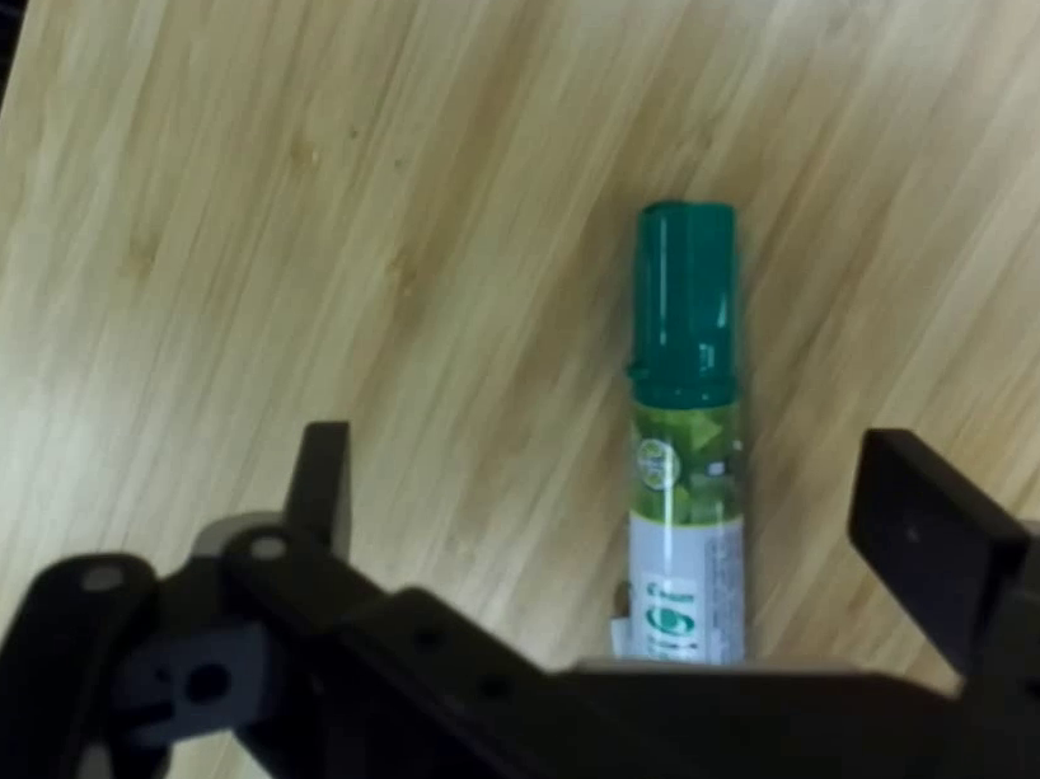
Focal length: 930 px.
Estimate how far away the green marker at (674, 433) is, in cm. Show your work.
Actual size ≈ 1.8 cm
Endpoints: (633, 433), (739, 433)
Size in the image = 739 − 633 = 106 px
Depth = focal length × actual size ÷ size in the image = 930 × 1.8 ÷ 106 = 15.8 cm
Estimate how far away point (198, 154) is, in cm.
18.8
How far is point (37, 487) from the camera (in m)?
0.214
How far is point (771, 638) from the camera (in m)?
0.186
